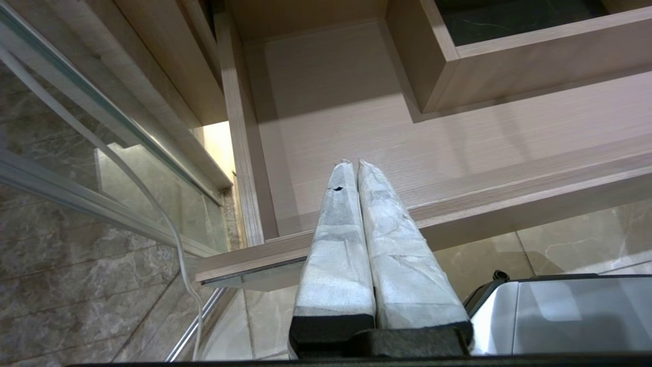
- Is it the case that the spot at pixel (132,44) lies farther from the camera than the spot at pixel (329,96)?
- nope
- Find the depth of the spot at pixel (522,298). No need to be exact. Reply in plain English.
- Measured from the camera, the spot at pixel (522,298) is 0.41 metres away.
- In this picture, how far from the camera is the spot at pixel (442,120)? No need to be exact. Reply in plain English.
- The scene depth at the spot at pixel (442,120) is 0.49 metres.
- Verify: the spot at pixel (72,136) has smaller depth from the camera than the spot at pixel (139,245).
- yep
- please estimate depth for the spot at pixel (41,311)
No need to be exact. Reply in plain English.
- In camera coordinates, the spot at pixel (41,311) has a depth of 0.58 metres.
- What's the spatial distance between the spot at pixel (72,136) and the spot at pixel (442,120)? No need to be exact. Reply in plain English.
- The spot at pixel (72,136) and the spot at pixel (442,120) sit about 0.45 metres from each other.
